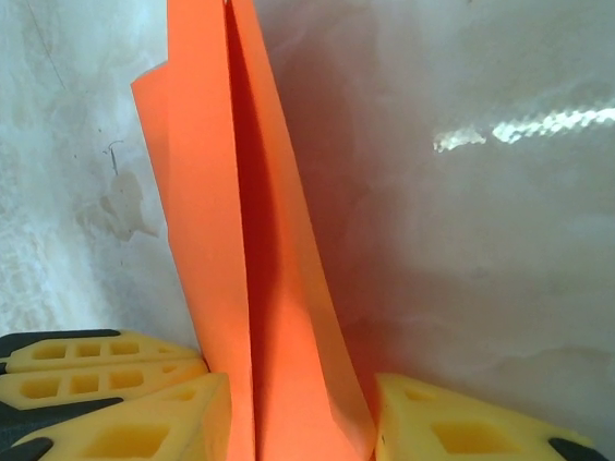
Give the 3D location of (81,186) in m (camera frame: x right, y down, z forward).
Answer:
(-0.102, -0.020, 0.191)

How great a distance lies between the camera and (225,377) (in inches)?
3.45

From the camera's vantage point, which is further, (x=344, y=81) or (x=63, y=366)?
(x=63, y=366)

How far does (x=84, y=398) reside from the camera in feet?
0.393

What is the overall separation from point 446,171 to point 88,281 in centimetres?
19.8

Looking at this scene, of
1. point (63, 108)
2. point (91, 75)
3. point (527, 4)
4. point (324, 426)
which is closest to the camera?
point (527, 4)

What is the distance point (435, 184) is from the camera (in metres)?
0.080

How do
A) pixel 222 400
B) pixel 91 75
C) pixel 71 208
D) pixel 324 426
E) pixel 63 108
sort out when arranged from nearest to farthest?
pixel 222 400, pixel 324 426, pixel 91 75, pixel 63 108, pixel 71 208

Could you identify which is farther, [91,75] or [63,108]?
[63,108]

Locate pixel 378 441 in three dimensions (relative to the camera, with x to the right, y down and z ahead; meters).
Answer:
(0.014, 0.043, 0.086)

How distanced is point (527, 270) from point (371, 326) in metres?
0.037

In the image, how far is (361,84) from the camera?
0.084 m

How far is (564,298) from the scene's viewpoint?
0.229 ft

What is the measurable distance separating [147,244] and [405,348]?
0.108 meters

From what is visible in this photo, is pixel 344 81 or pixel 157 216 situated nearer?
pixel 344 81

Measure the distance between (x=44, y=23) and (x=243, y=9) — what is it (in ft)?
0.454

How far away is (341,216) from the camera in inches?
3.78

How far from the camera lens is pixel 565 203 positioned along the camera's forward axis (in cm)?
6.6

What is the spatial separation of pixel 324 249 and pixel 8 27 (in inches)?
8.06

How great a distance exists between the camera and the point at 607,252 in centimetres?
6.4

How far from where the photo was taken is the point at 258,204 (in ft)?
0.339

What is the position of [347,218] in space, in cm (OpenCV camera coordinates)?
(0.9, -0.3, 9.5)
